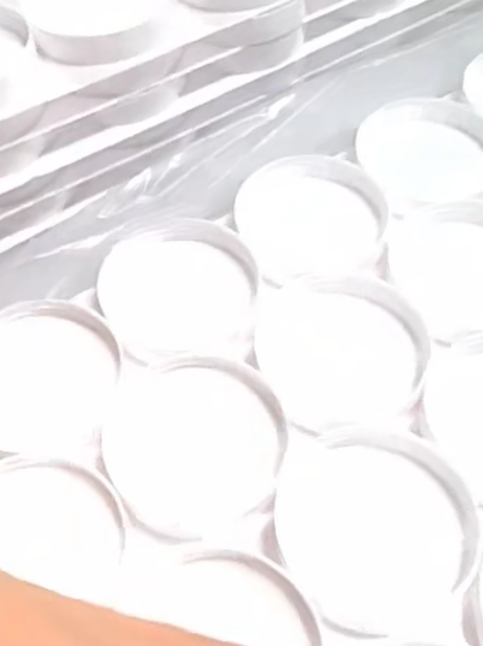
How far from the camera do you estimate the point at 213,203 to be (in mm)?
411

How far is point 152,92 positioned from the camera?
0.400 metres

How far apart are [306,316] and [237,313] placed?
1.33 inches

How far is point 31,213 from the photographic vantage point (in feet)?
1.352

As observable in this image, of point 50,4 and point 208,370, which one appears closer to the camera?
point 208,370

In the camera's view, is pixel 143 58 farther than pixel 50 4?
No

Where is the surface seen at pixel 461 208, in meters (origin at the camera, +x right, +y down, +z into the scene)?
(0.112, -0.059, 0.407)

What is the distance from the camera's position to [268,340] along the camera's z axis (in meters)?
0.375

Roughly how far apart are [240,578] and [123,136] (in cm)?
23.1

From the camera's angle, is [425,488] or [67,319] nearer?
[425,488]

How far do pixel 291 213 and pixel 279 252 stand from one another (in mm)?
25

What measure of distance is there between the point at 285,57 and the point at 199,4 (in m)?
0.059

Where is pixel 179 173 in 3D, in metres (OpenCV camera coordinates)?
(-0.033, -0.079, 0.410)

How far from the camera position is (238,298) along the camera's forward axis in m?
0.385

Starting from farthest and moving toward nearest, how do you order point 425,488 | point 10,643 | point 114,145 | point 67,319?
1. point 114,145
2. point 67,319
3. point 425,488
4. point 10,643

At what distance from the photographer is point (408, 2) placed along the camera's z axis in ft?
1.518

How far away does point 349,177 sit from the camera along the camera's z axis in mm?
420

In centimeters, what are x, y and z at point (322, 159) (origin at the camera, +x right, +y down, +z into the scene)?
(4.4, -8.9, 42.5)

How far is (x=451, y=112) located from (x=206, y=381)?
8.51 inches

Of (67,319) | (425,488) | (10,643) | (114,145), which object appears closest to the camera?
(10,643)

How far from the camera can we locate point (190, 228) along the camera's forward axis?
403 millimetres

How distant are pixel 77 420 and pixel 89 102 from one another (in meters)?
0.159

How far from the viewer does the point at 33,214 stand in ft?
1.355
